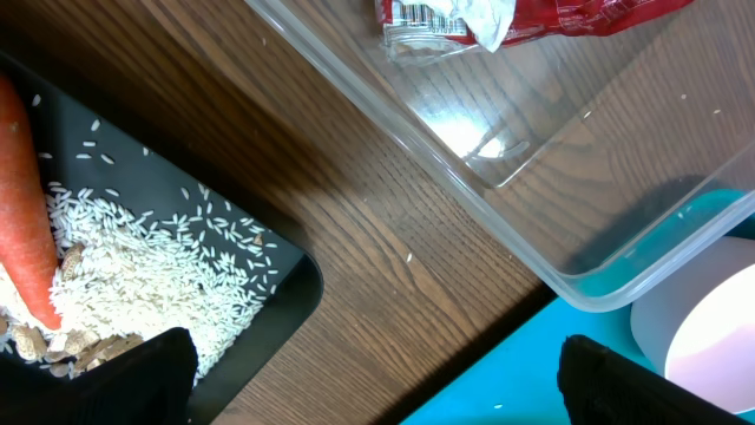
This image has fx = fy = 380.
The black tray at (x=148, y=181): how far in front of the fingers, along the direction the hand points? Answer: 10.6 cm more.
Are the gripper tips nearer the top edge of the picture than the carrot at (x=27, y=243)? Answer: No.
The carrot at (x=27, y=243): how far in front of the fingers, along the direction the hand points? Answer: 8.1 cm more.
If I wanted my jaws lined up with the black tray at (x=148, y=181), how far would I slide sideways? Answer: That's 11.5 cm left.
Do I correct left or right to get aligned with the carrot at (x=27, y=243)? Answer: The answer is left.
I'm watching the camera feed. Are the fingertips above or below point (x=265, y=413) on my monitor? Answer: The fingertips appear above point (x=265, y=413) in the frame.
